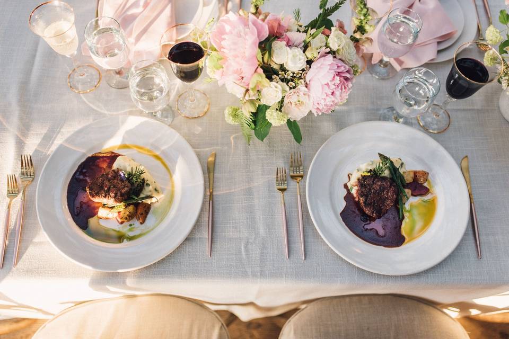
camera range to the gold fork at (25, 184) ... 84.9 centimeters
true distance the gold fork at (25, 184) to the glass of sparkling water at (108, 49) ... 29.1 centimeters
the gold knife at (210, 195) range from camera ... 85.2 centimeters
